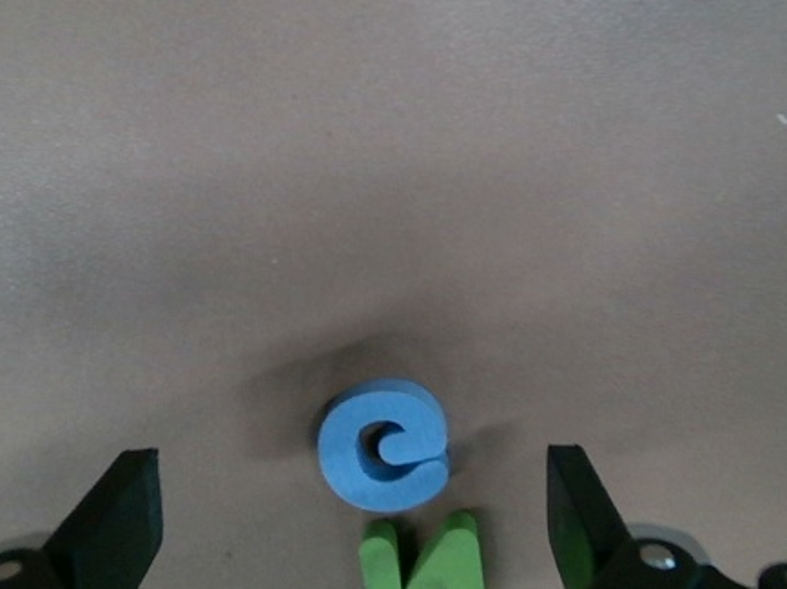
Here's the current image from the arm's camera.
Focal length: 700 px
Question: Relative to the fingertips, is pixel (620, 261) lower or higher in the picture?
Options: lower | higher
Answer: higher

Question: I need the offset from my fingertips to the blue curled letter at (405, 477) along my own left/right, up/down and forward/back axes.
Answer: right by 1.2 centimeters / down by 0.6 centimeters / forward by 0.4 centimeters

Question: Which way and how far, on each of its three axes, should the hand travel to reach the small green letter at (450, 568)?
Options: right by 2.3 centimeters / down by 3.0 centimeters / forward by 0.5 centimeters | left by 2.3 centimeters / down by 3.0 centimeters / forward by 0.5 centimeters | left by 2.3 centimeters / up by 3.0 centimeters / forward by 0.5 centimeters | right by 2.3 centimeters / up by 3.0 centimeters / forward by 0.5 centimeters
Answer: right by 2.3 centimeters / down by 3.0 centimeters / forward by 0.5 centimeters

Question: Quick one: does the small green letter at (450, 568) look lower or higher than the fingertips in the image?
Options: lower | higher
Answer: lower

